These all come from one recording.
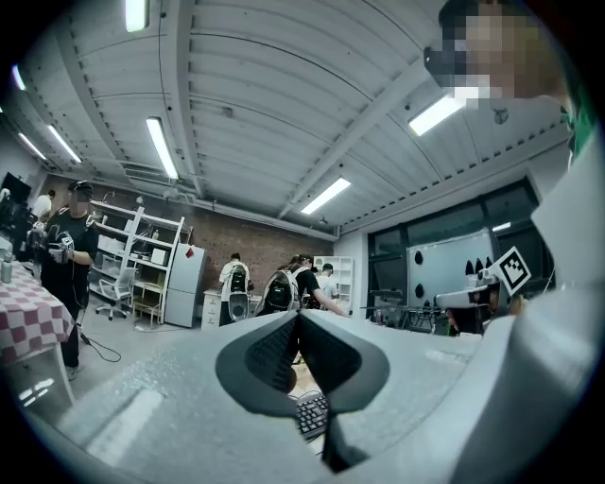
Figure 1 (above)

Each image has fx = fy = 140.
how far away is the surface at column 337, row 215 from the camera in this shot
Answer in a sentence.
I'd estimate 3.56 m.

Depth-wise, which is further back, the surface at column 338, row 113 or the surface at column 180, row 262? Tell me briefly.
Farther: the surface at column 180, row 262

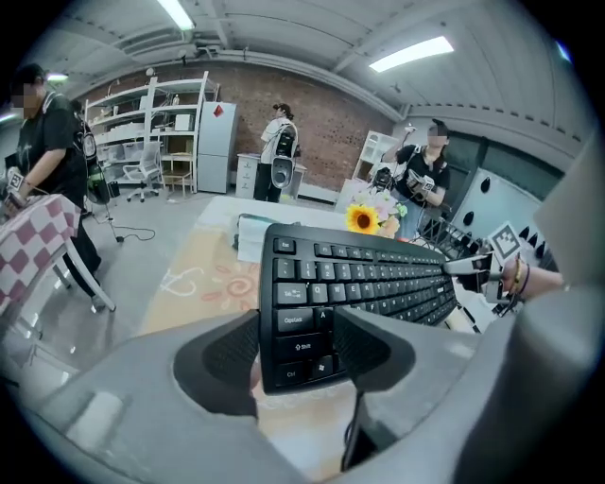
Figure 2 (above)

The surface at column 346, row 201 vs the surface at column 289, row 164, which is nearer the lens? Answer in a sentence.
The surface at column 289, row 164 sits closer.

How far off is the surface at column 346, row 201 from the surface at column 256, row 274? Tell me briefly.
Approximately 3.07 m.

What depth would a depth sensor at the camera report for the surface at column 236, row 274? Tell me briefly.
Somewhere near 0.23 m.

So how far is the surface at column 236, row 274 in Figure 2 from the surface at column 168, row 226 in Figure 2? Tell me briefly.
Just about 1.87 m.

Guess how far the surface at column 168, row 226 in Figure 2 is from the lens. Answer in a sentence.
That's 1.37 m.

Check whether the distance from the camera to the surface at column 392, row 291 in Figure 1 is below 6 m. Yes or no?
Yes.

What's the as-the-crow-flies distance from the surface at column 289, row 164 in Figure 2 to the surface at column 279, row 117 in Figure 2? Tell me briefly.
About 0.72 m, straight-line.

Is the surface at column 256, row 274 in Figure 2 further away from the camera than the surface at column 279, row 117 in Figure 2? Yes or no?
No.

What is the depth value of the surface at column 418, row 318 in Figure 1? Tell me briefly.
Somewhere near 2.26 m.

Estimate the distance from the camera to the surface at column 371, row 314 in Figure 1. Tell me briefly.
Estimated at 3.11 m.

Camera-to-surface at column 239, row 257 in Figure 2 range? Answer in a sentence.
I'd estimate 0.26 m.

